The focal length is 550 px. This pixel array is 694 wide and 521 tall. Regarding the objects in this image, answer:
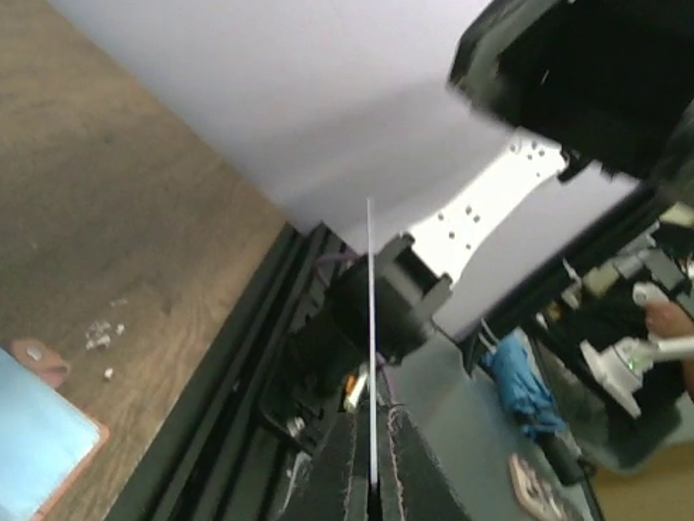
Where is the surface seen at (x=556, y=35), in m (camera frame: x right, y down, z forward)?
(0.073, -0.079, 0.187)

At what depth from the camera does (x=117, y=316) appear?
15.87 inches

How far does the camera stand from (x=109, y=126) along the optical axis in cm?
56.8

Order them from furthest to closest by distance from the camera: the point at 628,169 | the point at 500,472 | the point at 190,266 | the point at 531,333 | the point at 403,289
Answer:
1. the point at 531,333
2. the point at 500,472
3. the point at 190,266
4. the point at 403,289
5. the point at 628,169

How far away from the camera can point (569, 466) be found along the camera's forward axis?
737 mm

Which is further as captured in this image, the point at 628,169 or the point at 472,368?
the point at 472,368

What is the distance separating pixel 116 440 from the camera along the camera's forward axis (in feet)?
1.10

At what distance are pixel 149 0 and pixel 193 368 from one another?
510mm

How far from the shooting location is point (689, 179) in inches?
4.71

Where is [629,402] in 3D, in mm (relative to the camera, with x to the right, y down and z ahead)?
(687, 343, 1311)

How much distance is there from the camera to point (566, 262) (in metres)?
0.76

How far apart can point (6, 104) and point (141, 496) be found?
1.149 ft

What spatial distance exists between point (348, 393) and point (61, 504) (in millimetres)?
269

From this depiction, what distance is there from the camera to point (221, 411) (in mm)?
416

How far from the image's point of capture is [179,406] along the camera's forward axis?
15.38 inches

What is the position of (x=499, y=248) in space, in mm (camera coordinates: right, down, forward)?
(216, -17, 776)

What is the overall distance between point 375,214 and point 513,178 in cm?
30.7

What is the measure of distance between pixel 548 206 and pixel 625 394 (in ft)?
2.63

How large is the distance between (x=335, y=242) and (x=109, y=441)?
19.01 inches

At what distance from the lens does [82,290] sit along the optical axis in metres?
0.40

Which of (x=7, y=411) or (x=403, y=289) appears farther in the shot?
(x=403, y=289)

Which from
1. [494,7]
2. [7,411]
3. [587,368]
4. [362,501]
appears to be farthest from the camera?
[587,368]

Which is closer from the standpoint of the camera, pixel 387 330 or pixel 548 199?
pixel 387 330
